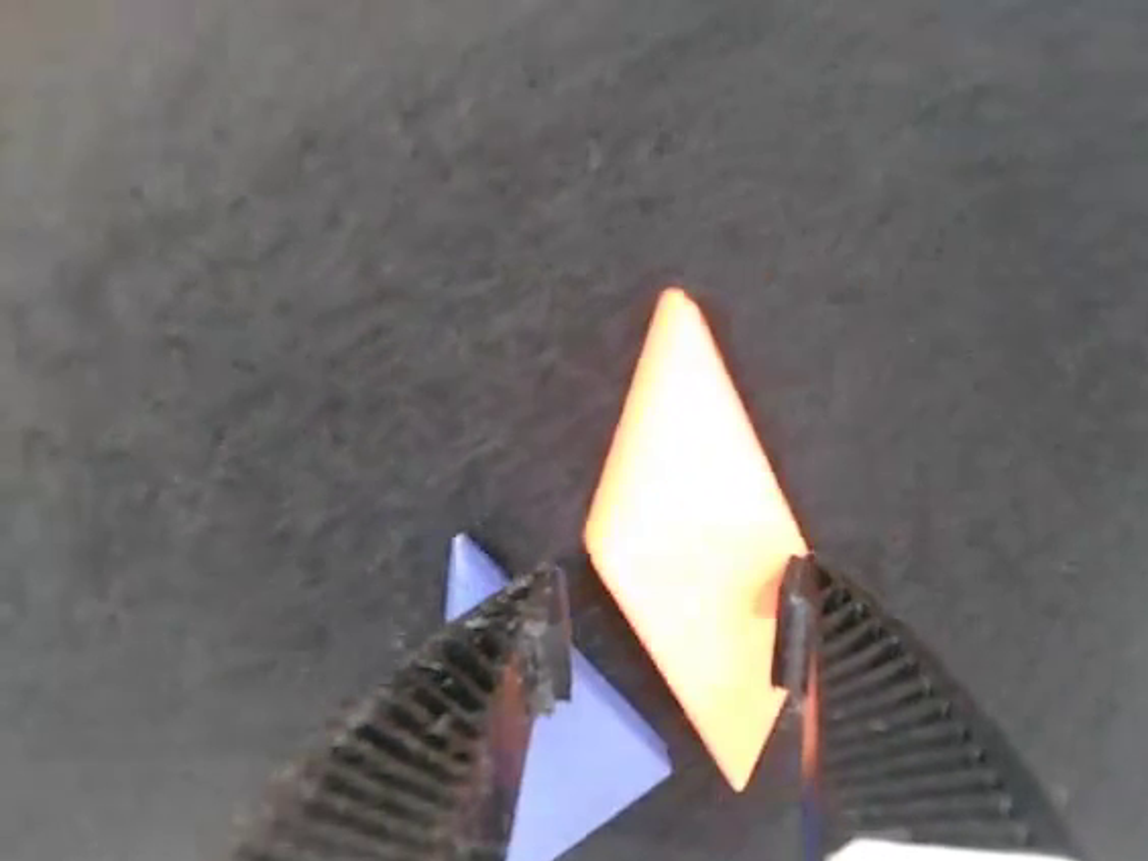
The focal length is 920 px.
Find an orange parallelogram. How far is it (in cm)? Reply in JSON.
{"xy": [693, 520], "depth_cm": 12.1}
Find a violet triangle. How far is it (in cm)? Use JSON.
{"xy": [572, 743], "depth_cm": 13.1}
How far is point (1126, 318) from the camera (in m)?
0.130
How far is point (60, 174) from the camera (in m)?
0.096
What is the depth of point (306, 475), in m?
0.114
